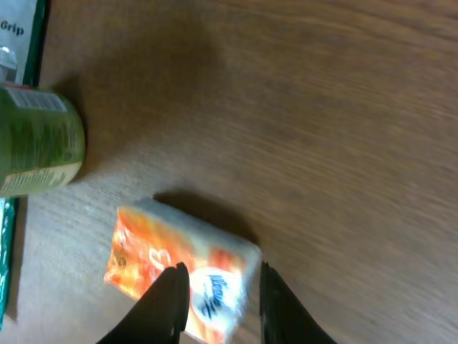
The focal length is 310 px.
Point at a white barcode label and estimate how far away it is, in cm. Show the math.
Position in the image: (31, 99)
Edge pixels: (11, 97), (63, 102)
Apparent size = sqrt((63 - 11)^2 + (102 - 97)^2) = 52 px
Physical size: about 3.0 cm
Distance from the camera = focal length * physical size / apparent size = 310 * 3.0 / 52 = 17.9 cm
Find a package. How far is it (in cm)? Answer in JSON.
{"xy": [162, 238], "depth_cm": 15.0}
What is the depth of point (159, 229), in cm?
15.2
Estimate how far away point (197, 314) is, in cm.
14.6
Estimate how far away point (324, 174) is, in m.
0.142
